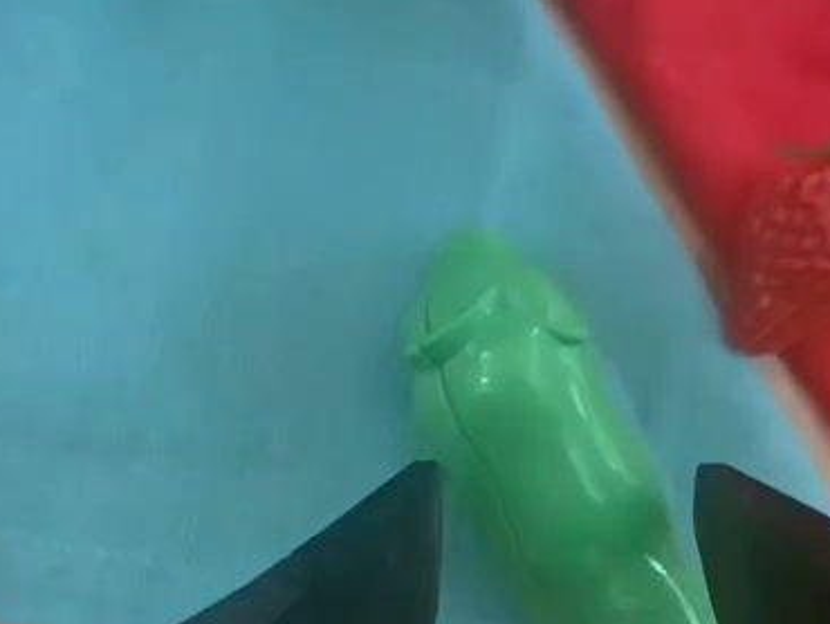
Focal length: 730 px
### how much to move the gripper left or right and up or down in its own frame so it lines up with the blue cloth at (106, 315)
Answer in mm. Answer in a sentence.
The in-plane displacement from the gripper axis to the blue cloth at (106, 315) amounts to 73 mm to the left and 23 mm up.

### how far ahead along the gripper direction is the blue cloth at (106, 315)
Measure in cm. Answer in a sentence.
The axial distance from the jaws to the blue cloth at (106, 315) is 2.0 cm.

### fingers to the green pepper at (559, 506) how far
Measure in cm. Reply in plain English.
Straight-line range from the fingertips to the green pepper at (559, 506): 0.3 cm.

